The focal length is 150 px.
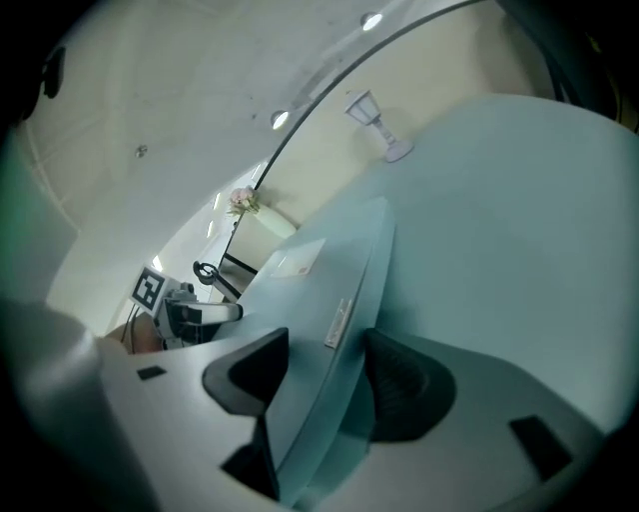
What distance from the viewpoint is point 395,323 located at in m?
0.123

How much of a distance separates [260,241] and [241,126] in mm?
4770

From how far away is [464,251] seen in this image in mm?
105

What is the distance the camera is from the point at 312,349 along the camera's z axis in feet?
0.295

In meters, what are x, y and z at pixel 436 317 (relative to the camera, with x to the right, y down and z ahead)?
(0.083, 0.049, 0.094)

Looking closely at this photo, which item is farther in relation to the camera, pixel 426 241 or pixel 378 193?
pixel 378 193

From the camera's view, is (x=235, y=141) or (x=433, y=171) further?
(x=235, y=141)

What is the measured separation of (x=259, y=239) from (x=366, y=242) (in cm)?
74.7

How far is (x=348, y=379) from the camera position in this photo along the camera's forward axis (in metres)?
0.075

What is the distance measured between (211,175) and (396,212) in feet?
12.723

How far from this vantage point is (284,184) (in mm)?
516

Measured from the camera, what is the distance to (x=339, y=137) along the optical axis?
38.0 centimetres

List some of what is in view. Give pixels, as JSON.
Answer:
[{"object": "folder", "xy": [299, 259]}]

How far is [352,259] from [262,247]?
0.783 meters

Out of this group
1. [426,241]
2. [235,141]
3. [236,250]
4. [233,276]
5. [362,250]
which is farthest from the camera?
[235,141]

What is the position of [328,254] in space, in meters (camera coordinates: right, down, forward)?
(0.002, 0.001, 0.143)

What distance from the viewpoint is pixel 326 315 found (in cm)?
10.2

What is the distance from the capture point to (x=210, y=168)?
2.537 m
